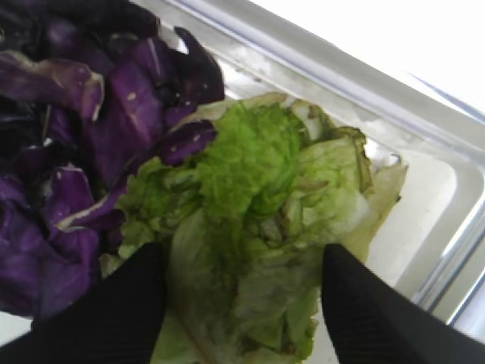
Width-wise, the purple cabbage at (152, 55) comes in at one centimetre.
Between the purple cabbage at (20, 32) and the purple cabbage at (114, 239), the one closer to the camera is the purple cabbage at (20, 32).
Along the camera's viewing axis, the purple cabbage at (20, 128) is twelve centimetres out.
